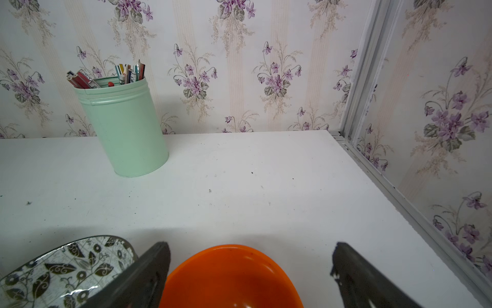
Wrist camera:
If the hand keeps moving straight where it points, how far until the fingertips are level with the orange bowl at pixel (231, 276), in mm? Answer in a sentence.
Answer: Depth-wise, along the approach, the orange bowl at pixel (231, 276) lies in front of the fingers by 31 mm.
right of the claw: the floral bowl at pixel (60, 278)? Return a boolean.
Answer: False
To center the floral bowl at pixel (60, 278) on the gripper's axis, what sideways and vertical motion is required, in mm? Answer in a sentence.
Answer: The alignment correction needed for the floral bowl at pixel (60, 278) in the end effector's frame is 169 mm to the left and 75 mm down.
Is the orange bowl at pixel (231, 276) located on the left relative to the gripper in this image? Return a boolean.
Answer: True
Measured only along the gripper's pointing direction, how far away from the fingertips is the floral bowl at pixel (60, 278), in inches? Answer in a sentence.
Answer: Along where the gripper points, the separation between its tips and the floral bowl at pixel (60, 278) is 1.1 in.
